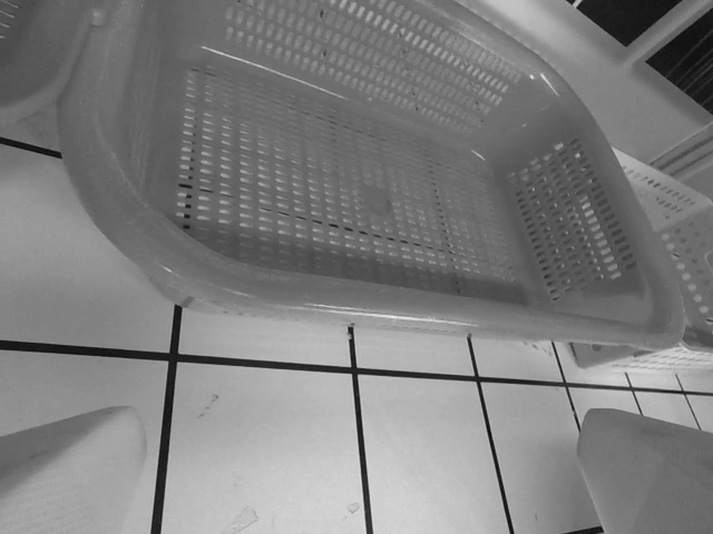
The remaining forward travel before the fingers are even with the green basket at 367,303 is 6.2 cm.
